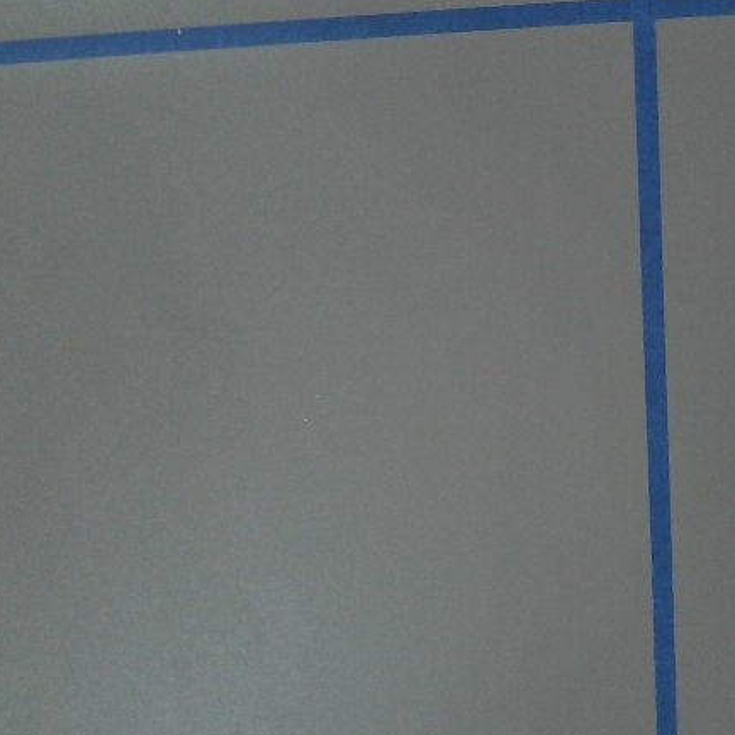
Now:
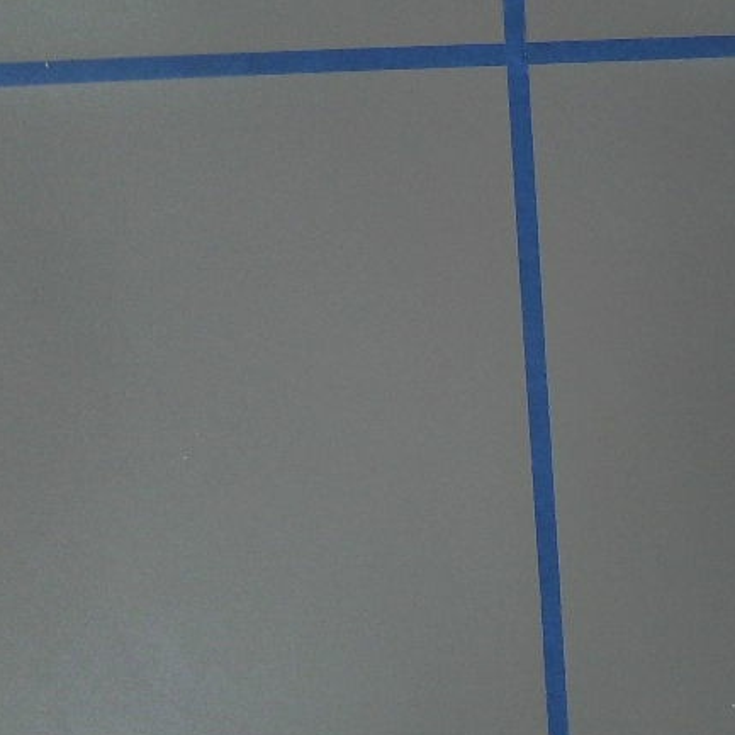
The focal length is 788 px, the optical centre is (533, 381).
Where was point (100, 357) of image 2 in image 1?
[229, 320]
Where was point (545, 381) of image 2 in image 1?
[665, 349]
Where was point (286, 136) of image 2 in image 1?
[408, 99]
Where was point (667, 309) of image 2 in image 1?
out of view
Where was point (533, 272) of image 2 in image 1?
[655, 237]
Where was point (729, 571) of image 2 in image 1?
out of view
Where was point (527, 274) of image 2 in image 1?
[648, 239]
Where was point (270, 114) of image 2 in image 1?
[393, 77]
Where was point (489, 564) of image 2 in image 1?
[603, 533]
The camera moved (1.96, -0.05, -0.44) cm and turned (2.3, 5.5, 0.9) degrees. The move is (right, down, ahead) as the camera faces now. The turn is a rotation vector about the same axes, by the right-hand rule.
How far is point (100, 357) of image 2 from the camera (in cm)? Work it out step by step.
Match in image 1: (229, 320)
Lens distortion: small
With the camera's turn undone = (229, 320) rotated by (-2.3, -5.5, -0.9) degrees = (139, 355)
Shift in x = 139 − 100 = 39 px
Pixels from centre = 139 − 533 = -394 px
Depth = (focal length × move right − pixels from centre × move ahead) / shift = (788 × 1.96 − (-394) × (-0.44)) / 39 = (1544.48 − 173.36) / 39 = 1371.12 / 39 = 35.2 cm
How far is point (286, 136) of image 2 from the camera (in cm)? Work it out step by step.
Match in image 1: (408, 99)
Lens distortion: small
With the camera's turn undone = (408, 99) rotated by (-2.3, -5.5, -0.9) degrees = (327, 132)
Shift in x = 327 − 286 = 41 px
Pixels from centre = 327 − 533 = -206 px
Depth = (focal length × move right − pixels from centre × move ahead) / shift = (788 × 1.96 − (-206) × (-0.44)) / 41 = (1544.48 − 90.64) / 41 = 1453.84 / 41 = 35.5 cm
